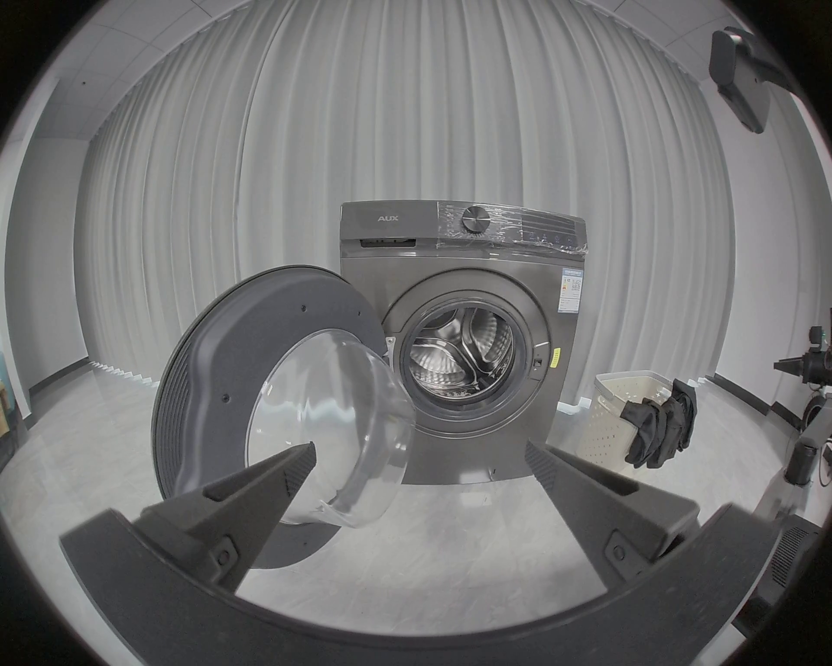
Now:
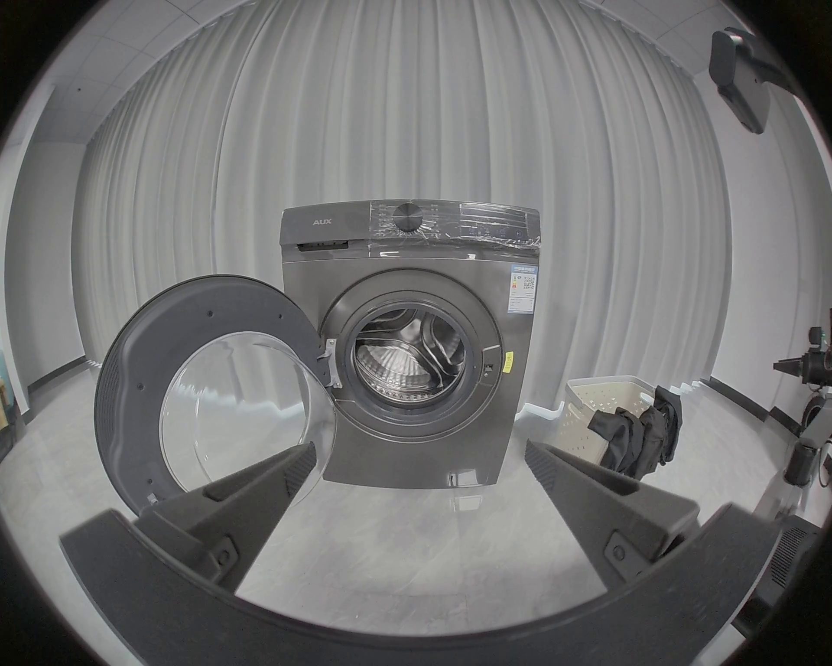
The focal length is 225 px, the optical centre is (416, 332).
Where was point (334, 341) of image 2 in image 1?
[393, 339]
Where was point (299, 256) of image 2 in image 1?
[360, 252]
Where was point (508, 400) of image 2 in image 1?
[553, 394]
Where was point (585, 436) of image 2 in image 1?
[615, 425]
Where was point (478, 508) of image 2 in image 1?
[519, 499]
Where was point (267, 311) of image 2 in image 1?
[349, 307]
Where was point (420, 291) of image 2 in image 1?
[482, 290]
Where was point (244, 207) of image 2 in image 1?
[271, 202]
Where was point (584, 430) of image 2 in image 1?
[615, 420]
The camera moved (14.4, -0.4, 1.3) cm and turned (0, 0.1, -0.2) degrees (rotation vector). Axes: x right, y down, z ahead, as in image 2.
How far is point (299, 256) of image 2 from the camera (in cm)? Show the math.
Match in image 1: (360, 252)
Lens distortion: too large to triangulate
Estimated depth ≈ 46.2 cm
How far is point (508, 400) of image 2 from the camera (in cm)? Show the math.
Match in image 1: (553, 394)
Lens distortion: too large to triangulate
Estimated depth ≈ 56.7 cm
